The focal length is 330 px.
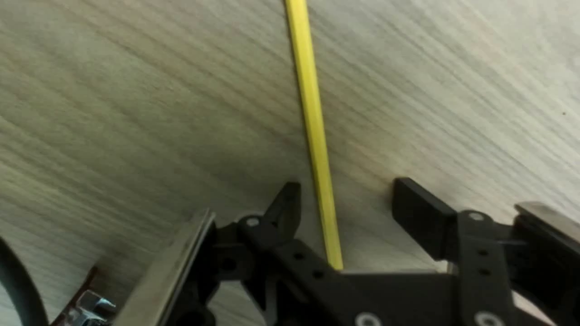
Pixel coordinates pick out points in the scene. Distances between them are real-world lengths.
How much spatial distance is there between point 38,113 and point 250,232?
10.2 cm

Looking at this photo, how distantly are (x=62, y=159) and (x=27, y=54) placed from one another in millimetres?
44

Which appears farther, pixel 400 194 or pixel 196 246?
pixel 400 194

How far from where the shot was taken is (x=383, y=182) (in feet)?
0.528

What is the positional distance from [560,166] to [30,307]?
243 millimetres

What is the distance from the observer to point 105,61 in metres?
0.129

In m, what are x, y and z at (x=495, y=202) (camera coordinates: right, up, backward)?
(0.104, -0.019, -0.169)

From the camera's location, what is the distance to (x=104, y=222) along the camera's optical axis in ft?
0.522

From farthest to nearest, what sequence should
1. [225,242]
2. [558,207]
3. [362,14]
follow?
[558,207], [362,14], [225,242]

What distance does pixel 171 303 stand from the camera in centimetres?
8.2

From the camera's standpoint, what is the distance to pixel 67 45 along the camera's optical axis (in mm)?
126

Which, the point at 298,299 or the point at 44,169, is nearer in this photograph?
the point at 298,299

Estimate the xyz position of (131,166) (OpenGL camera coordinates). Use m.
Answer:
(-0.071, -0.001, -0.148)

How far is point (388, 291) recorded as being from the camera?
8.8 centimetres

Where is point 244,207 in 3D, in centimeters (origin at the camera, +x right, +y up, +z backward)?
(-2.3, -2.1, -16.1)

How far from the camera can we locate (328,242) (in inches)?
6.67

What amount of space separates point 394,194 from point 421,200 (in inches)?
1.05

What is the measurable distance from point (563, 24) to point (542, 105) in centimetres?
3.3

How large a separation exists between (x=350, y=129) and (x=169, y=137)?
0.079 m

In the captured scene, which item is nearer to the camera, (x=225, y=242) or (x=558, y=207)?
(x=225, y=242)

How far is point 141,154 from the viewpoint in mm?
146

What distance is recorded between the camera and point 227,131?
0.474 feet

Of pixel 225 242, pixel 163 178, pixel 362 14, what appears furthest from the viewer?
pixel 163 178
